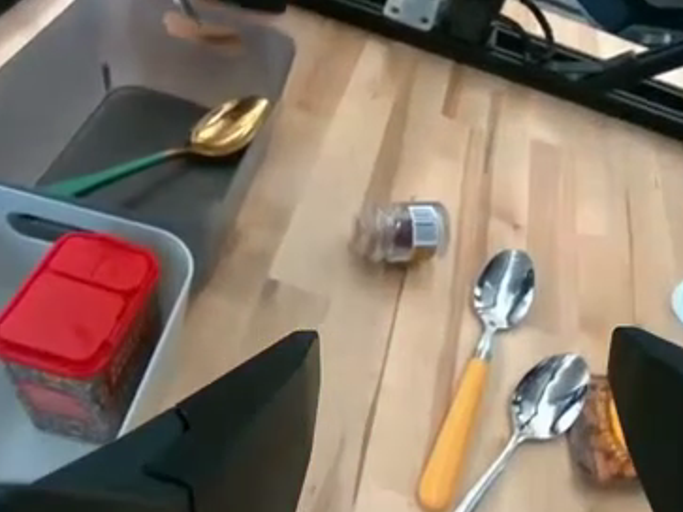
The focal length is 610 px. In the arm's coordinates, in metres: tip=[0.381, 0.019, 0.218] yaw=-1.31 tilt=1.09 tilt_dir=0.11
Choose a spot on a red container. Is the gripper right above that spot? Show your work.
Red container: pixel (74, 307)
Going straight down, the gripper lands: below the picture
Offset right in the picture ≈ -0.115 m
Offset up in the picture ≈ 0.088 m
Picture right, in the arm's axes = (cos(yaw), sin(yaw)) = (cos(-1.31), sin(-1.31)) = (0.258, -0.966)
Picture up, in the arm's axes = (-sin(yaw), cos(yaw)) = (0.966, 0.258)
Move = offset right × picture right + offset up × picture up = -0.115 × (0.258, -0.966) + 0.088 × (0.966, 0.258) = (0.055, 0.134) m
Target = tip + move = (0.381, 0.019) + (0.055, 0.134) = (0.436, 0.153) m
Distance to move = √(0.055² + 0.134²) = 0.145 m
Lined up (within 0.02 m)? 0.145 ≥ 0.02, so no
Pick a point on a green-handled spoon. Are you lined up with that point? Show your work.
Green-handled spoon: pixel (160, 151)
Going straight down, the gripper lands: below the picture
Offset right in the picture ≈ -0.131 m
Offset up in the picture ≈ 0.273 m
Picture right, in the arm's axes = (cos(yaw), sin(yaw)) = (cos(-1.31), sin(-1.31)) = (0.258, -0.966)
Picture up, in the arm's axes = (-sin(yaw), cos(yaw)) = (0.966, 0.258)
Move = offset right × picture right + offset up × picture up = -0.131 × (0.258, -0.966) + 0.273 × (0.966, 0.258) = (0.230, 0.197) m
Target = tip + move = (0.381, 0.019) + (0.230, 0.197) = (0.611, 0.216) m
Distance to move = √(0.230² + 0.197²) = 0.303 m
Lined up (within 0.02 m)? 0.303 ≥ 0.02, so no
